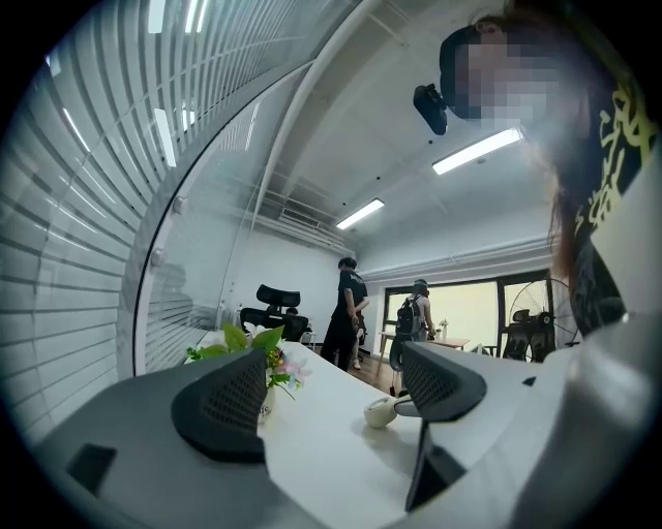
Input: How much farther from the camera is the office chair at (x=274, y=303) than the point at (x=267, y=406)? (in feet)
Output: ~3.0 ft
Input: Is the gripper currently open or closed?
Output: It is open.
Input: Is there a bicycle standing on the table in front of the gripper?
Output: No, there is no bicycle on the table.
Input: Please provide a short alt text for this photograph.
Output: A fisheye view from a gripper above a white table in a bright office with several people in it.
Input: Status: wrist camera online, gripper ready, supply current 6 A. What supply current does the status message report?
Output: 6 A
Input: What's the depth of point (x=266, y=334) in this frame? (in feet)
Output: ~0.9 ft
